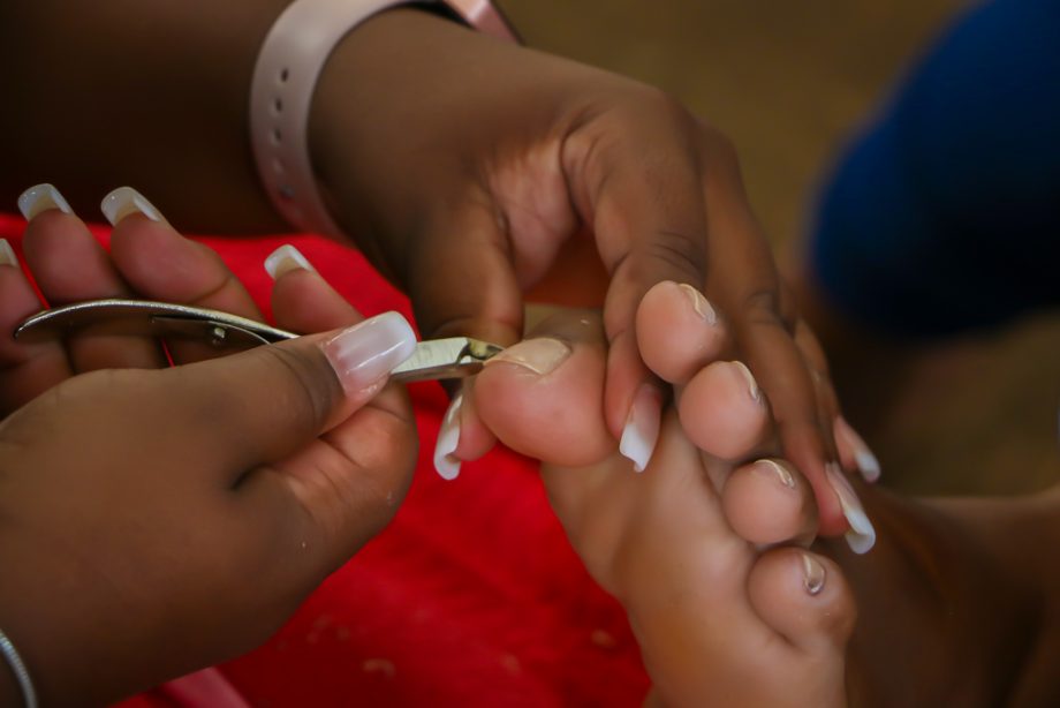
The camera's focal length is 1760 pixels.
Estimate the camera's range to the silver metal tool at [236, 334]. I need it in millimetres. Approx. 373 mm
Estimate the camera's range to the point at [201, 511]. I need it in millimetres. Approx. 315 mm
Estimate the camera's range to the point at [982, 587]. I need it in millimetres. Approx. 465 mm
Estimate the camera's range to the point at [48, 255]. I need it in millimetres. Approx. 379 mm
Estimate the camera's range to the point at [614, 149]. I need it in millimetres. Approx. 416 mm
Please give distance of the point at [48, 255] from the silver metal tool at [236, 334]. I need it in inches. Approx. 1.8 in
